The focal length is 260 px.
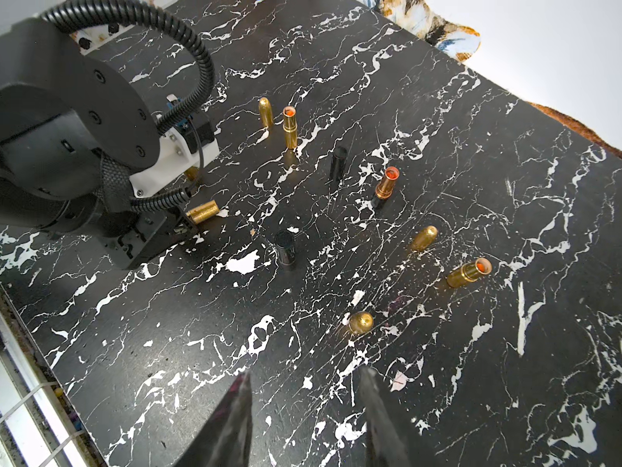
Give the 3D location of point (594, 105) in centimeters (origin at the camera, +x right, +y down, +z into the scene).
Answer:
(42.2, -17.7, 39.3)

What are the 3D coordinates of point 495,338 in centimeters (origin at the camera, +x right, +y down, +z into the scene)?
(21.2, 11.2, 30.0)

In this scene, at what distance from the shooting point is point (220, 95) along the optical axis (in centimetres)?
42.3

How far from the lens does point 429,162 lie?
0.383 m

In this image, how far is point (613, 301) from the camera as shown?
31.6 cm

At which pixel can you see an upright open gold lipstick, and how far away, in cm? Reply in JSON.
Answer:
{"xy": [290, 125], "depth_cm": 35.0}

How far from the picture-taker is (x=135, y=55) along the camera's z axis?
45.2cm

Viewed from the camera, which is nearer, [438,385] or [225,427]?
[225,427]

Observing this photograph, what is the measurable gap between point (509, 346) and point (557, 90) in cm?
38.2

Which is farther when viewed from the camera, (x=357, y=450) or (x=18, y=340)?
(x=18, y=340)

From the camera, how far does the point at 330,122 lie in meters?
0.406

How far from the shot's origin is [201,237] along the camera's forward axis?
0.338 metres

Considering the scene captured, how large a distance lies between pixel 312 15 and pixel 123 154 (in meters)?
0.506

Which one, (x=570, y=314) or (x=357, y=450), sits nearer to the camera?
(x=357, y=450)

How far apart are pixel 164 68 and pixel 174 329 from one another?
40.1 cm

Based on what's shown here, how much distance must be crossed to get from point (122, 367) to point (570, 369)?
0.494 metres

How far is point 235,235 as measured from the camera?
33.9 cm

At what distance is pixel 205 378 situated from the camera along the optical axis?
11.06 inches
